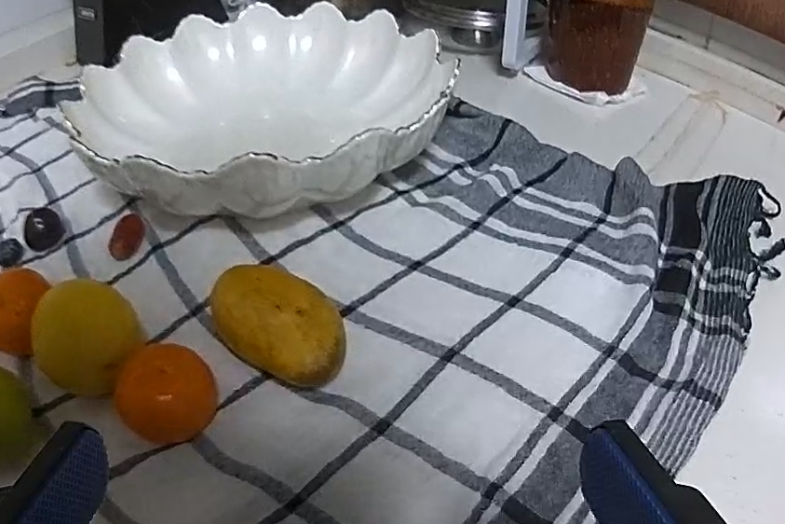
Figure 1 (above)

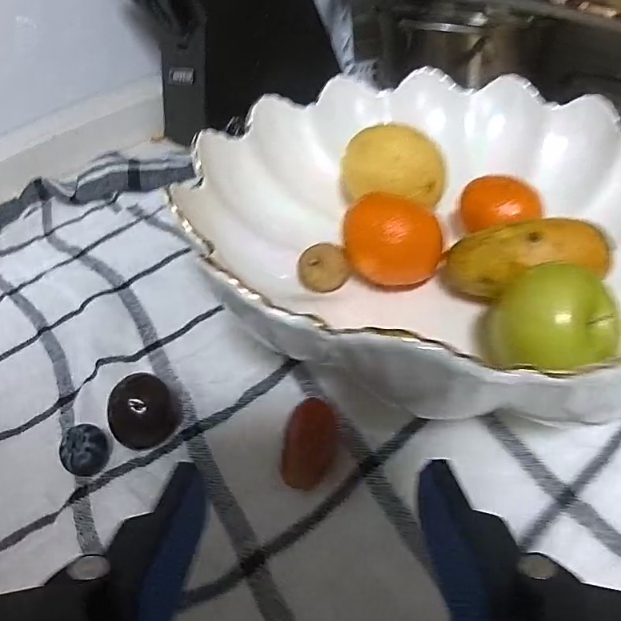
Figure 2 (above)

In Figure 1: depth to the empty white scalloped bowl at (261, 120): 0.471 metres
